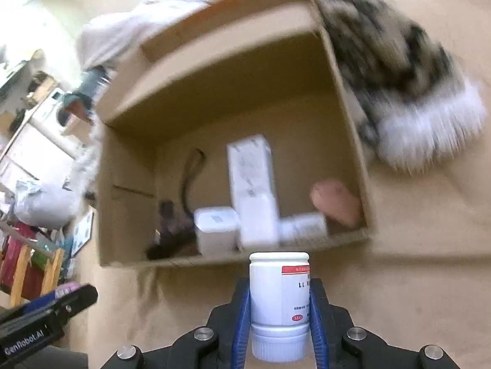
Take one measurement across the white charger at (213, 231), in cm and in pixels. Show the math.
Actual size ≈ 4.2 cm
Opposite edges: (196, 233), (239, 229)
Size in the image = √((239 - 196)² + (233 - 229)²) = 43 px
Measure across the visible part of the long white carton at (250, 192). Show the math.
Actual size ≈ 4.8 cm
Opposite edges: (230, 195), (274, 189)
Size in the image = √((274 - 230)² + (195 - 189)²) = 44 px
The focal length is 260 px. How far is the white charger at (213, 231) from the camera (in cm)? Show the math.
Depth = focal length × actual size / size in the image = 260 × 4.2 / 43 = 25.4 cm
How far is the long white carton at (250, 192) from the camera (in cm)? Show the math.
Depth = focal length × actual size / size in the image = 260 × 4.8 / 44 = 28.4 cm
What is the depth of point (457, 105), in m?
0.20
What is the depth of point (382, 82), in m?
0.28
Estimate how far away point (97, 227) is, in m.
0.23
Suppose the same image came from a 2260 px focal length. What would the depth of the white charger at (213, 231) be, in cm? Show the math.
Depth = focal length × actual size / size in the image = 2260 × 4.2 / 43 = 220.7 cm
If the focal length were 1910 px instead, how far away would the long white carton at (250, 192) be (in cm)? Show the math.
Depth = focal length × actual size / size in the image = 1910 × 4.8 / 44 = 208.4 cm
